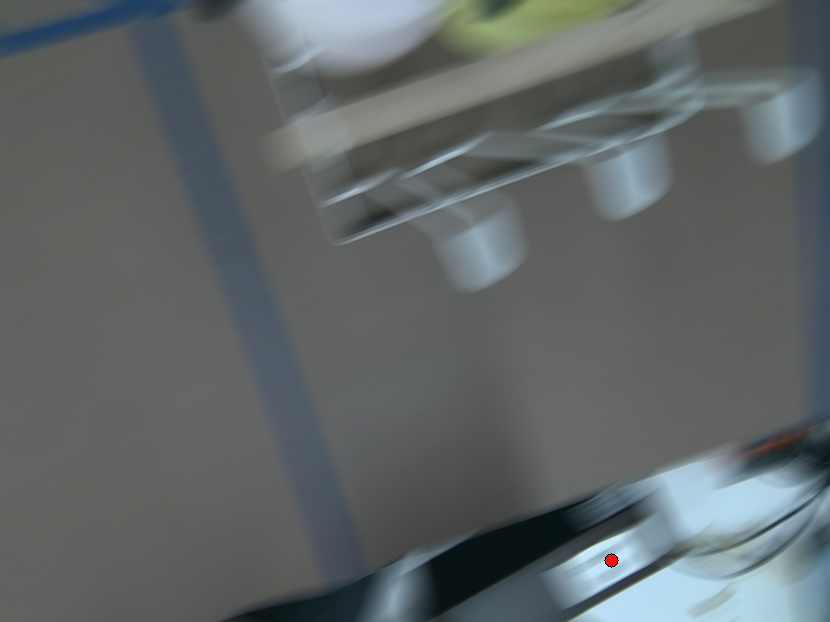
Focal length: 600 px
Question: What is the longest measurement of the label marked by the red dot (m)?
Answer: 0.080 metres.

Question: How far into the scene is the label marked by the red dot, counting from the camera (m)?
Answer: 0.533 metres.

